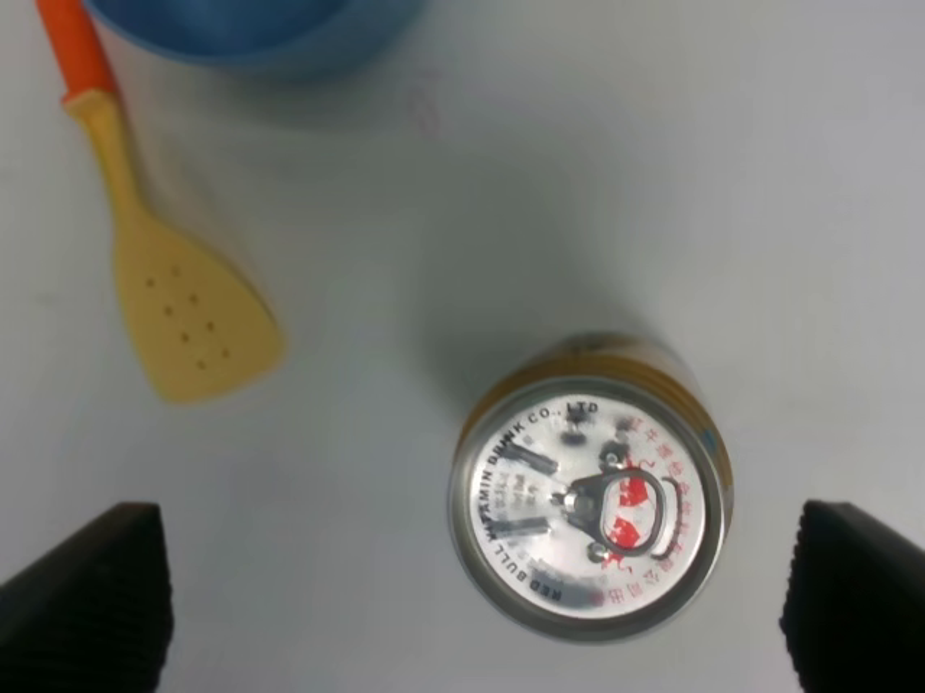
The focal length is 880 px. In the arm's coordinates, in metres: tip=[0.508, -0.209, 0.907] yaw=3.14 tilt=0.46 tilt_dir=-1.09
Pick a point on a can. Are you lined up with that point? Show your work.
Can: pixel (591, 484)
Where the gripper would land: (541, 489)
Offset right in the image ~ 0.011 m
Offset up in the image ~ 0.001 m
Image right, in the arm's axes = (cos(yaw), sin(yaw)) = (cos(3.14), sin(3.14)) = (-1.000, 0.002)
Image up, in the arm's axes = (-sin(yaw), cos(yaw)) = (-0.002, -1.000)
Move = offset right * image right + offset up * image up = 0.011 * (-1.000, 0.002) + 0.001 * (-0.002, -1.000) = (-0.011, -0.001) m
New position = tip + move = (0.508, -0.209) + (-0.011, -0.001) = (0.497, -0.210) m
Length of the move = sqrt((-0.011)**2 + (-0.001)**2) = 0.011 m
Lined up (within 0.02 m)? 0.011 < 0.02, so yes
